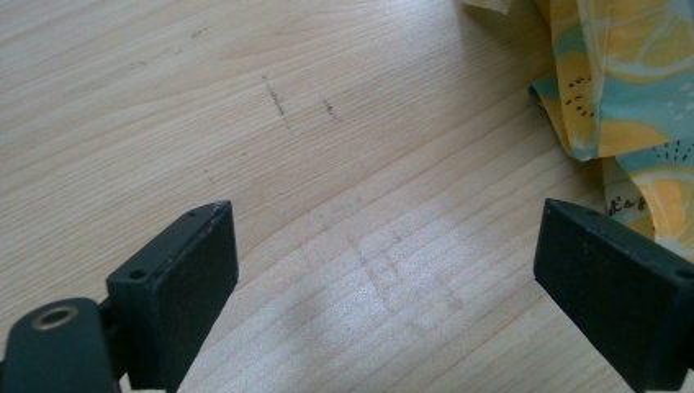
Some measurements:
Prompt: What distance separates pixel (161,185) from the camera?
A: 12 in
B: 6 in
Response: B

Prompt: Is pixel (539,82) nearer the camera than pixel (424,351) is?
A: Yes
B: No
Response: B

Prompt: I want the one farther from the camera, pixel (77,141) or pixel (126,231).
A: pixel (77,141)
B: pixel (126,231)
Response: A

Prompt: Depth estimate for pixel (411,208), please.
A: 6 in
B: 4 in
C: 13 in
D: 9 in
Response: A

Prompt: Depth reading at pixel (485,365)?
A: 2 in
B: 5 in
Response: B

